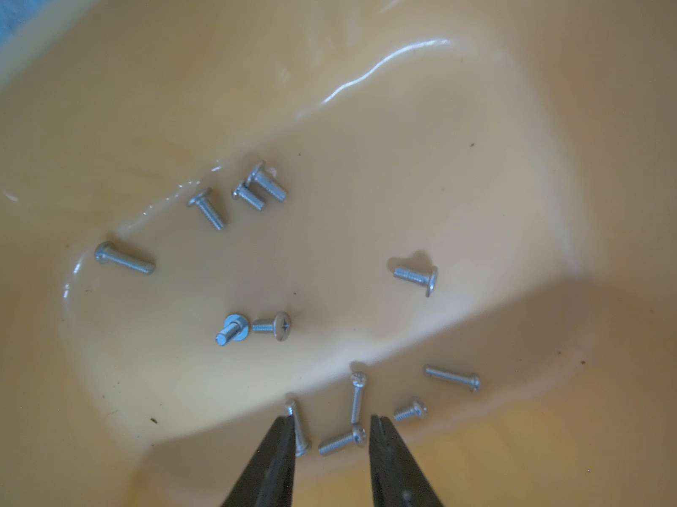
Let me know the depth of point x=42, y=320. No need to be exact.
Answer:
12 cm
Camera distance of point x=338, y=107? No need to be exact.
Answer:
10 cm
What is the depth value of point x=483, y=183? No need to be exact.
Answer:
10 cm
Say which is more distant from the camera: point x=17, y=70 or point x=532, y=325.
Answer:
point x=532, y=325
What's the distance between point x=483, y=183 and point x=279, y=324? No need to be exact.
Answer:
9 cm
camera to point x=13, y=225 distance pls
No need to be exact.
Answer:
10 cm
